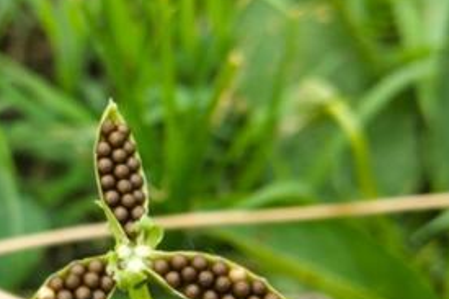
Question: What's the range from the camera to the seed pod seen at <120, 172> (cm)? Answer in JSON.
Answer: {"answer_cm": 16.7}

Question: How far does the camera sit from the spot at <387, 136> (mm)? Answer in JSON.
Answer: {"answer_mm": 238}

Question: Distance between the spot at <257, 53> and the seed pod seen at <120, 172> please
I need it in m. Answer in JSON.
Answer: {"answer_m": 0.078}

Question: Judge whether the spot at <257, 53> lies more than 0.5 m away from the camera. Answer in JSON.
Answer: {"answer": false}

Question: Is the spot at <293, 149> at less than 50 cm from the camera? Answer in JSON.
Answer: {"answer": true}

